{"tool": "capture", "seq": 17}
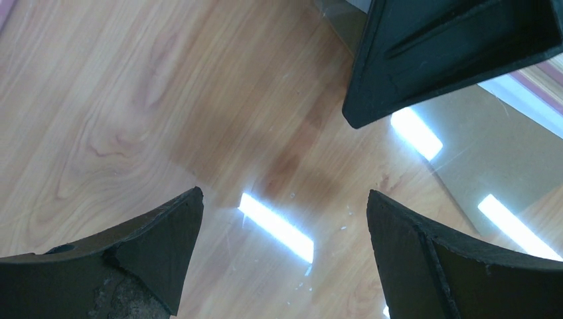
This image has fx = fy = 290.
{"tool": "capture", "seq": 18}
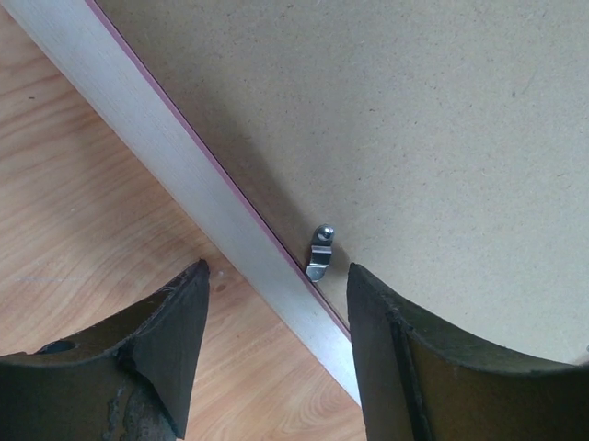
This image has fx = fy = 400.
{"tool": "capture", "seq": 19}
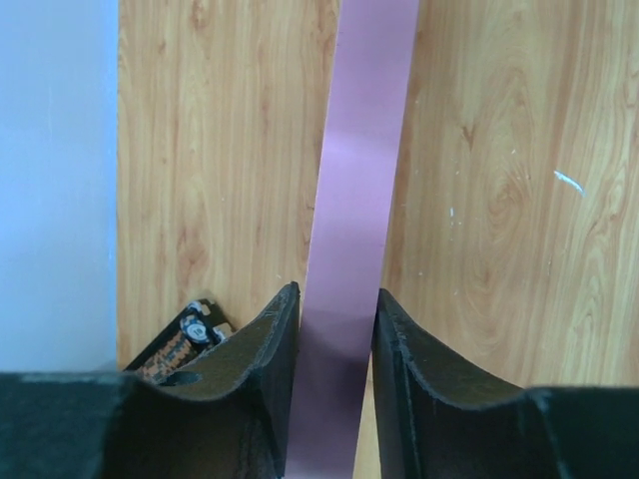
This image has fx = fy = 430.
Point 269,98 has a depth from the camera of 0.512 m.
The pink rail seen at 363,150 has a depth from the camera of 0.120 m.
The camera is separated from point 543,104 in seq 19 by 0.375 m.
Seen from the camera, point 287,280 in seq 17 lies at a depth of 0.195 m.
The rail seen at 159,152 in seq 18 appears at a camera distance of 0.111 m.
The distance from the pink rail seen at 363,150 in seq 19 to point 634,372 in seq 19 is 0.380 m.
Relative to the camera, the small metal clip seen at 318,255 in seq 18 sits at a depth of 0.149 m.
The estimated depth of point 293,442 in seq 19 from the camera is 0.123 m.
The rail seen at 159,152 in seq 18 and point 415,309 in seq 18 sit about 0.081 m from each other.
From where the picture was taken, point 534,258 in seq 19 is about 0.389 m away.
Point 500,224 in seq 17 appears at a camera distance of 0.189 m.
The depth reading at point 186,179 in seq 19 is 0.585 m.
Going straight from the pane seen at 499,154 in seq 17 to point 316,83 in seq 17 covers 0.125 m.
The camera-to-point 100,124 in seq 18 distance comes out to 0.117 m.
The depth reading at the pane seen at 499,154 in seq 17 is 0.181 m.
